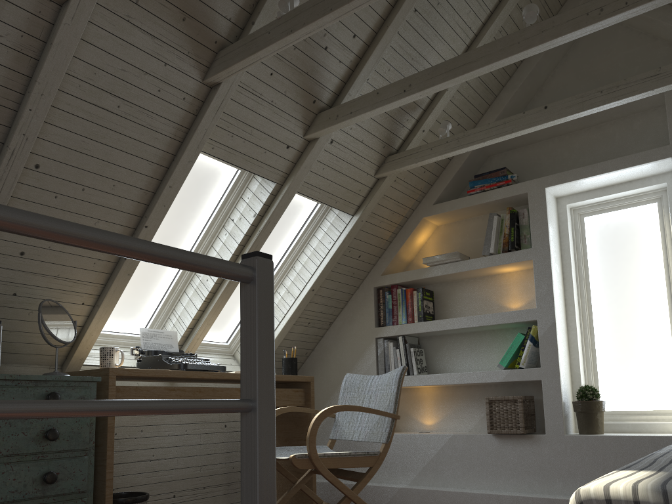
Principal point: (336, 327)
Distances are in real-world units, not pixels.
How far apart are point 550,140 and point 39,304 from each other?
284 centimetres

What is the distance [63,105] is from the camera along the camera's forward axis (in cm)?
199

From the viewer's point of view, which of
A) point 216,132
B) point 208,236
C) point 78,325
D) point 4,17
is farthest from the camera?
point 208,236

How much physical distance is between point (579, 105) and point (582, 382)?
1433 millimetres

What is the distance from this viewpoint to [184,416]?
10.8ft

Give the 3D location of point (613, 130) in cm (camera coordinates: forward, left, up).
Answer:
(314, -151, 107)

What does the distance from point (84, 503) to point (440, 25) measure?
8.57 ft

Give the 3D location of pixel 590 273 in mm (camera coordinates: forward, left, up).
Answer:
(3298, -1453, 307)

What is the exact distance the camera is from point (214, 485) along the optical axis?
11.2 feet

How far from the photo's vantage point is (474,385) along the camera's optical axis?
3.49m

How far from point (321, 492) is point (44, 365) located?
188cm

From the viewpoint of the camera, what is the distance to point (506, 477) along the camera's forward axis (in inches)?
123

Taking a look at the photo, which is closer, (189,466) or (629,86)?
(629,86)

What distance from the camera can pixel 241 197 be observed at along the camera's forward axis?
294 centimetres

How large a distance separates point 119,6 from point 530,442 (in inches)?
105

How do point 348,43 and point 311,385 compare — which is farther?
point 311,385

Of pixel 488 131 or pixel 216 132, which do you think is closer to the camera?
pixel 216 132

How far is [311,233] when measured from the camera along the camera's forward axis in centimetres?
346

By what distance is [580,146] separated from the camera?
3.24 metres

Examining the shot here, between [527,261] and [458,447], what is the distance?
1.12 meters

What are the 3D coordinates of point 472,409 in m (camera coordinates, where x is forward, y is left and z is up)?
(3.48, -0.82, -0.50)

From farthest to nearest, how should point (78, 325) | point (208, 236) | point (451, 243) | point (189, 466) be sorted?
1. point (451, 243)
2. point (189, 466)
3. point (208, 236)
4. point (78, 325)

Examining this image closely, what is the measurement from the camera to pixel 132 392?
248cm
